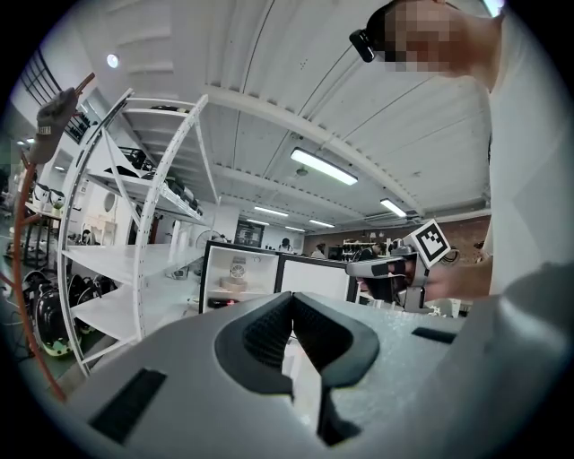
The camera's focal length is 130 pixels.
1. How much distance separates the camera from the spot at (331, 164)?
Around 181.8 centimeters
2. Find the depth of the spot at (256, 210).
Around 462.4 centimeters
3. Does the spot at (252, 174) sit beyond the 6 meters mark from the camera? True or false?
False
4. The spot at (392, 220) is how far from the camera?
Around 366.1 centimeters
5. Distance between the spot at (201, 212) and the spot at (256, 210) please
Around 276.0 centimeters
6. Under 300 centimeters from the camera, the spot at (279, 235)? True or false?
False
